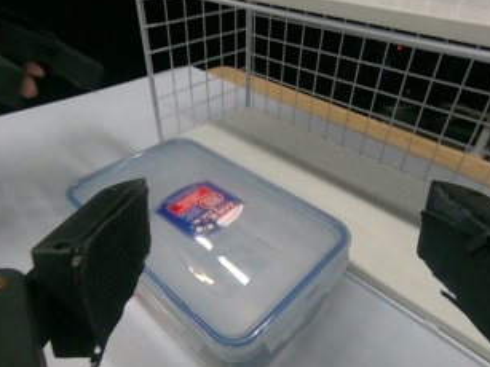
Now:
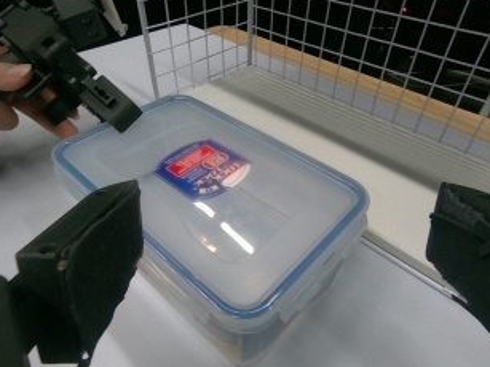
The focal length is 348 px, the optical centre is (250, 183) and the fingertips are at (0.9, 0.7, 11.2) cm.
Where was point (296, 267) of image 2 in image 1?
[282, 300]
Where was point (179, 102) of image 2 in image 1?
[180, 145]
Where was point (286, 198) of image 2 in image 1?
[276, 236]
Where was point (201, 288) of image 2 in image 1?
[196, 319]
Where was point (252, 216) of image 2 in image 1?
[244, 252]
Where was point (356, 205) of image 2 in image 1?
[339, 242]
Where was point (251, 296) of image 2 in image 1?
[241, 327]
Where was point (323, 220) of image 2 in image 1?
[309, 256]
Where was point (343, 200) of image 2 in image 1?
[328, 237]
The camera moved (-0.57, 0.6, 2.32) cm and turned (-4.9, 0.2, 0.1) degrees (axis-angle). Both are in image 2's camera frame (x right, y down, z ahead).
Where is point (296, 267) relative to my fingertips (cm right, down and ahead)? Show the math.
In image 1: (282, 300)
Lens distortion: small
Without the rotation = (282, 300) rotated by (4.9, -0.2, -0.1) degrees = (280, 268)
Shift in x = 280 - 296 = -16 px
Pixels from centre = 280 - 250 = 30 px
Depth = (focal length · move right - pixels from centre · move ahead) / shift = (348 · (-0.57) - 30 · 2.32) / (-16) = (-198.36 - 69.6) / (-16) = -267.96 / (-16) = 16.7 cm
Right of the camera = (x - centre x) · depth / focal length = (296 - 250) · 16.7 / 348 = 2.2 cm
Down from the camera = (y - centre y) · depth / focal length = (267 - 183) · 16.7 / 348 = 4.0 cm
From the fingertips = (right, down, depth) - fingertips = (2.2, 4.0, 16.7) - (0.9, 0.7, 11.2) = (1.3, 3.3, 5.5) cm
Between the fingers? no
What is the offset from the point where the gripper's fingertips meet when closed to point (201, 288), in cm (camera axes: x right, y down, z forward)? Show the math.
In image 1: (196, 319)
Lens distortion: small
Without the rotation = (196, 319) rotated by (4.9, -0.2, -0.1) degrees = (197, 286)
Shift in x = 197 - 201 = -4 px, too small to triangulate
Depth ≈ 15.9 cm
Right of the camera = (x - centre x) · depth / focal length = (201 - 250) · 15.9 / 348 = -2.2 cm
Down from the camera = (y - centre y) · depth / focal length = (288 - 183) · 15.9 / 348 = 4.8 cm
From the fingertips = (right, down, depth) - fingertips = (-2.2, 4.8, 15.9) - (0.9, 0.7, 11.2) = (-3.1, 4.1, 4.7) cm
Between the fingers? no
